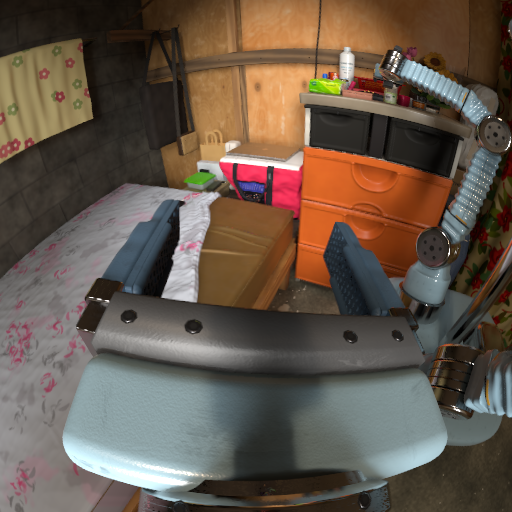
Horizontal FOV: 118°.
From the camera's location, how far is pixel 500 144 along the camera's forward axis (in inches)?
12.95

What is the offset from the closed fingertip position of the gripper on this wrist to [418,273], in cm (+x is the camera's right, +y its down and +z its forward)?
(43.9, 6.4, 42.1)

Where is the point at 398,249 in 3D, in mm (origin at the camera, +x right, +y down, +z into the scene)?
(636, -29, 987)

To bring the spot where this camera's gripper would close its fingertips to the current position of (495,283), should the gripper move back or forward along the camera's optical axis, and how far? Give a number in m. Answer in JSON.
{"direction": "forward", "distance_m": 0.180}

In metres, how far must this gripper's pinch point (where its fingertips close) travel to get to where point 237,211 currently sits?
1.02

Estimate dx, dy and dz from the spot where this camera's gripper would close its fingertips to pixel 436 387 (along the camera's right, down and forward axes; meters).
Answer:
(0.281, 0.221, 0.125)

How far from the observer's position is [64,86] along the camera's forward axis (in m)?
0.80

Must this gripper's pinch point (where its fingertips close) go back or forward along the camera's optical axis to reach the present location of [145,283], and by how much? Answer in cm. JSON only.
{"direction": "back", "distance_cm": 6.6}

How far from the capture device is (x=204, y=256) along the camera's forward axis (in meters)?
0.92

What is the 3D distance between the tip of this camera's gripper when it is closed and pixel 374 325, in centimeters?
9.9

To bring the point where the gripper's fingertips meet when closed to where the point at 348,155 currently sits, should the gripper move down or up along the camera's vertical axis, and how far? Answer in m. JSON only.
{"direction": "up", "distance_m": 0.364}

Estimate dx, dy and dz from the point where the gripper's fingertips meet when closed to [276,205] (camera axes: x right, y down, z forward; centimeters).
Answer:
(10.7, -24.8, 112.9)

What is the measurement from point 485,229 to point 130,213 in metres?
1.76

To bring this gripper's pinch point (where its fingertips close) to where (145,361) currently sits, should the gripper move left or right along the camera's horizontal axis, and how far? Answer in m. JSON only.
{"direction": "left", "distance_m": 0.026}

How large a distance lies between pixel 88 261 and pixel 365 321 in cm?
113.6

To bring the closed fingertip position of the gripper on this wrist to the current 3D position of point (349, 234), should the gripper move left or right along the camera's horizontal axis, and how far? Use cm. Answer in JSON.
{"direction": "right", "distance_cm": 5.4}

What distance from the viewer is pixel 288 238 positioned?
1.16 metres

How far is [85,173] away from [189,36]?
110.2 centimetres

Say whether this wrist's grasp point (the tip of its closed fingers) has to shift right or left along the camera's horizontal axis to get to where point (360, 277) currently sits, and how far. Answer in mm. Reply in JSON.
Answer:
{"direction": "right", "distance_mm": 48}

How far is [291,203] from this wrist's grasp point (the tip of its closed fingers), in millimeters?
1126
